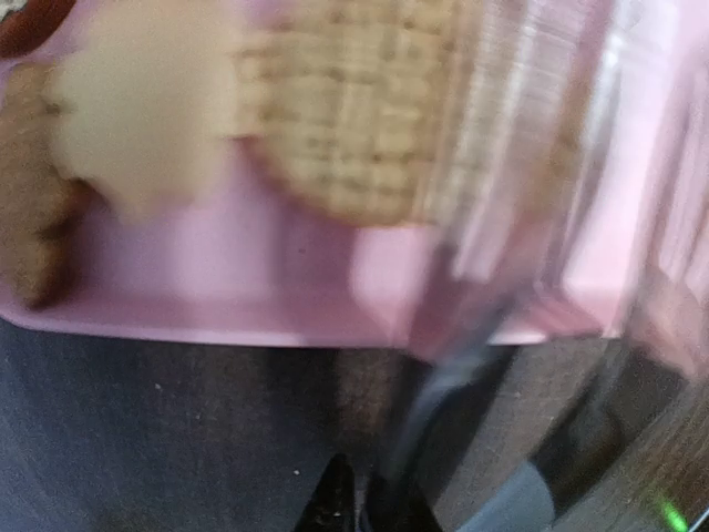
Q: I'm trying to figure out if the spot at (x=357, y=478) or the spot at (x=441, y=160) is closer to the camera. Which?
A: spot at (x=441, y=160)
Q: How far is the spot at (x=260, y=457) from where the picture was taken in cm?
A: 10
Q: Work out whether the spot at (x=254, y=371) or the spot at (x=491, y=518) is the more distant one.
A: spot at (x=491, y=518)
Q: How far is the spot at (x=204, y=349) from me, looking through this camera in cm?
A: 9
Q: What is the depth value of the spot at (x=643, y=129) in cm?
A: 7
